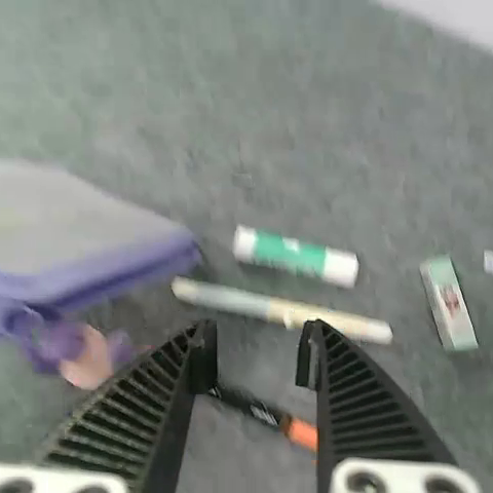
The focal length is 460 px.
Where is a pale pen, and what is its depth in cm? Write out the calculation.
Position in the image: (281, 309)
Opposite edges: (171, 288), (393, 336)
Span in pixels = sqrt((393 - 171)^2 + (336 - 288)^2) = 227 px
True span: about 14.9 cm
Depth = focal length * true span / span in pixels = 460 * 14.9 / 227 = 30.2 cm
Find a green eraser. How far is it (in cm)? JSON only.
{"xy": [448, 302], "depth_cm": 30.8}
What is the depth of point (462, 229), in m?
0.326
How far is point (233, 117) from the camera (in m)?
0.359
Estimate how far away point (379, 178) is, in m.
0.340
